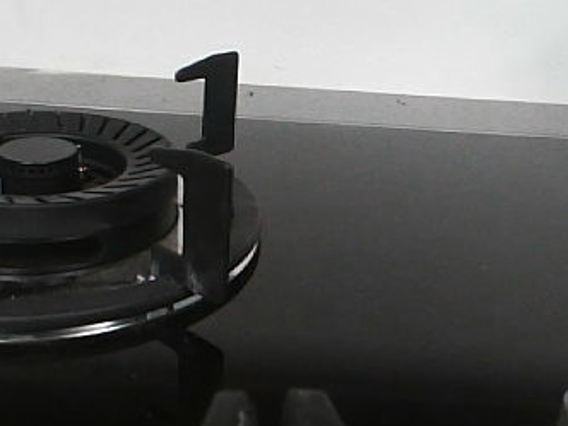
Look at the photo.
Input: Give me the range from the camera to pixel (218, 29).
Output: approximately 56.7 centimeters
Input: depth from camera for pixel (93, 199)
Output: approximately 28.6 centimeters
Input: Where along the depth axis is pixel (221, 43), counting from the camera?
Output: approximately 57.1 centimeters
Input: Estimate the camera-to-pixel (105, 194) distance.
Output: approximately 29.2 centimeters
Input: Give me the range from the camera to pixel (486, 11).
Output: approximately 56.8 centimeters
